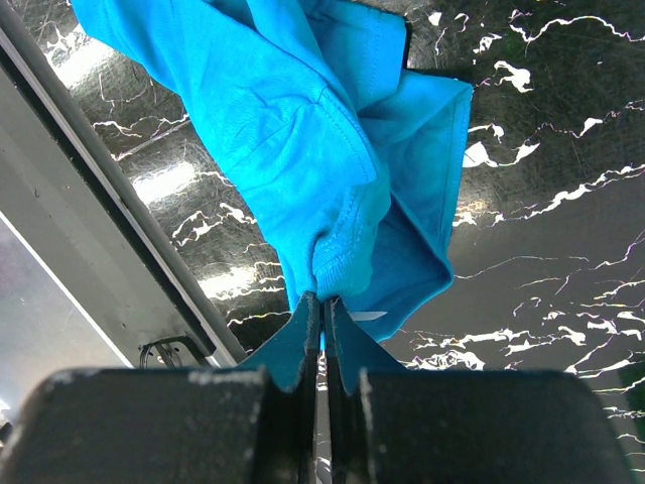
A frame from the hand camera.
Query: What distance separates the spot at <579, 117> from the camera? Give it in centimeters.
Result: 21.5 centimeters
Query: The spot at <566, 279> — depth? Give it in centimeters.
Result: 26.5 centimeters
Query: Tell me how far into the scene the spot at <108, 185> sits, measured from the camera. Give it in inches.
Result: 13.0 inches
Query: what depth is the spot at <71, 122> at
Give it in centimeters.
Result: 30.8 centimeters
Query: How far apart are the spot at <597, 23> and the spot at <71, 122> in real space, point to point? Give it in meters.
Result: 0.355 meters
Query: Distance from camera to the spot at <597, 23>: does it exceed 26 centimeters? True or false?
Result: false
